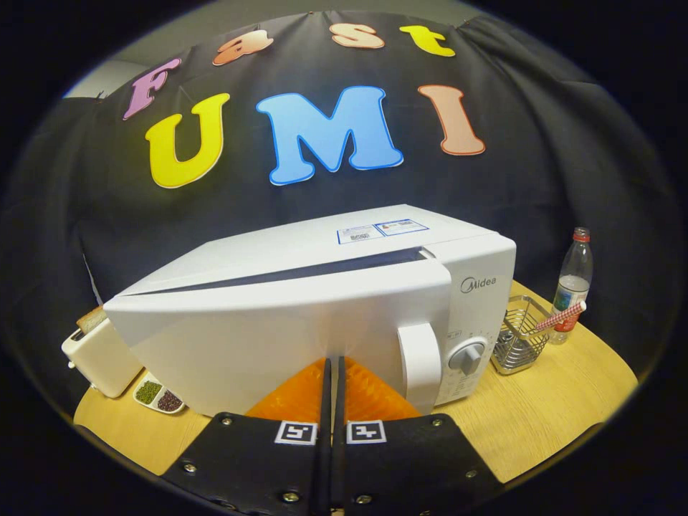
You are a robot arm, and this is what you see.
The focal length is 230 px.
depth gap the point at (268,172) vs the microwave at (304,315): 16.1 inches
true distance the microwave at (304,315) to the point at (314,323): 0.3 inches
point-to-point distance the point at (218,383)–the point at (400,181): 23.2 inches
